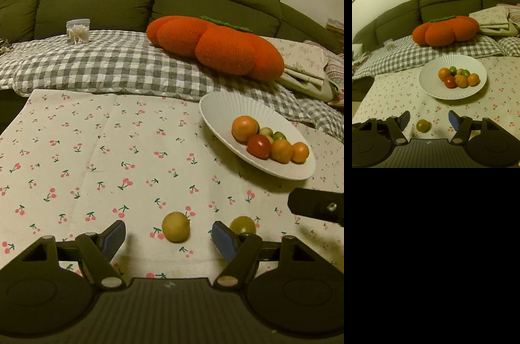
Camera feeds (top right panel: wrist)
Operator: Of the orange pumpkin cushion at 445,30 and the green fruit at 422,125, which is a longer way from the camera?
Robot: The orange pumpkin cushion
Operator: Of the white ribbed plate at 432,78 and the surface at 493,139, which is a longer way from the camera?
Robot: The white ribbed plate at 432,78
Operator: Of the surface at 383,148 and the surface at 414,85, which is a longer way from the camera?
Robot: The surface at 414,85
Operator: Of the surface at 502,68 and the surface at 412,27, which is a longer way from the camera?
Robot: The surface at 412,27
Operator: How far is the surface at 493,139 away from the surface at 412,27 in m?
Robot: ~0.954 m
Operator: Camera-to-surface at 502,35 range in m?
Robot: ~0.401 m
